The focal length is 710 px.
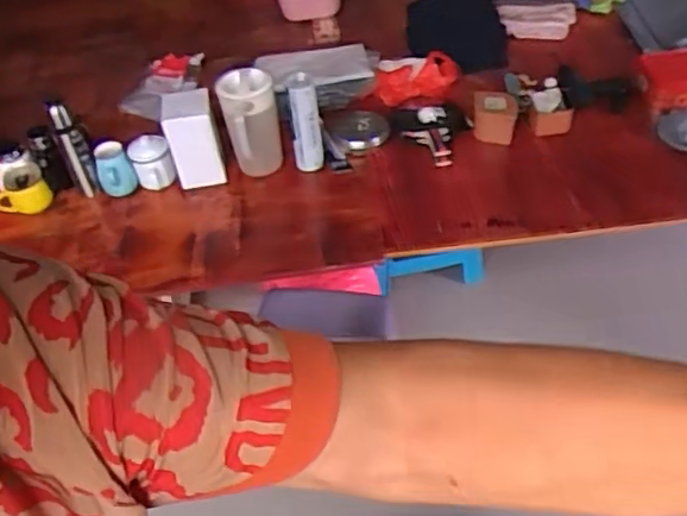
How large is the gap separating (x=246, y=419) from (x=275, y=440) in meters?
0.01

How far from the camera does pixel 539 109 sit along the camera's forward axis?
174.6cm

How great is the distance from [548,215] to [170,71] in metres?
1.11

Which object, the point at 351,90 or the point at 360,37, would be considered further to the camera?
the point at 360,37

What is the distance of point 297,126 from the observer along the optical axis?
1.63 meters

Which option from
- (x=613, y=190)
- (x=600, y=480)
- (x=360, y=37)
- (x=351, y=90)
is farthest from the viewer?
(x=360, y=37)

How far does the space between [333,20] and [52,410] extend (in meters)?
2.06

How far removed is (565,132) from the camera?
1.74 meters

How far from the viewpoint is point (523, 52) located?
2.13 metres

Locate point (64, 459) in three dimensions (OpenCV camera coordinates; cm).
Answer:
(-9.4, 6.8, 24.1)

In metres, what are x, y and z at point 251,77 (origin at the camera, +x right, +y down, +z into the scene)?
(-0.206, -0.403, 1.599)

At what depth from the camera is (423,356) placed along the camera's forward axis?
0.29 metres

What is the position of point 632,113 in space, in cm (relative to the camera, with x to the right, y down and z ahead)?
(71.2, -35.5, 175.6)

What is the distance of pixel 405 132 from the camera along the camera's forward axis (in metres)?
1.75

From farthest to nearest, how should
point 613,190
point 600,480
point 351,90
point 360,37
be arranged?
point 360,37 > point 351,90 > point 613,190 > point 600,480

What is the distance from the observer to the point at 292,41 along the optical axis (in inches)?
85.04

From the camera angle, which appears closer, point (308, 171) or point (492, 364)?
point (492, 364)

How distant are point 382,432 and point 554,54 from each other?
6.695 feet

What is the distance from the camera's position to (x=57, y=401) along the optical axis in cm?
23.5

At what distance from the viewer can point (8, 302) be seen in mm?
233

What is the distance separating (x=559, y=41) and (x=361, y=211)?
38.70 inches

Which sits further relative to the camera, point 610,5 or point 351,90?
point 610,5

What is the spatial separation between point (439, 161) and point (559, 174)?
283 mm
